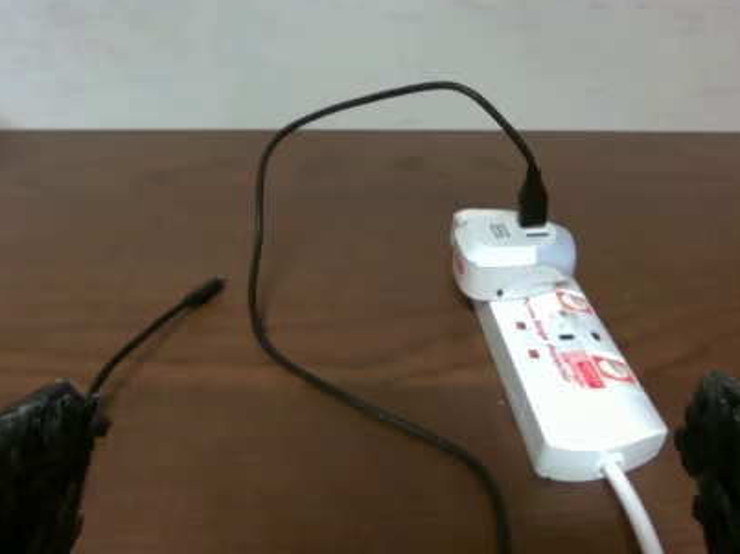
[request] Would the power strip @ (586,415) make it through a 15 centimeters-wide passage? Yes or no?
[reply] yes
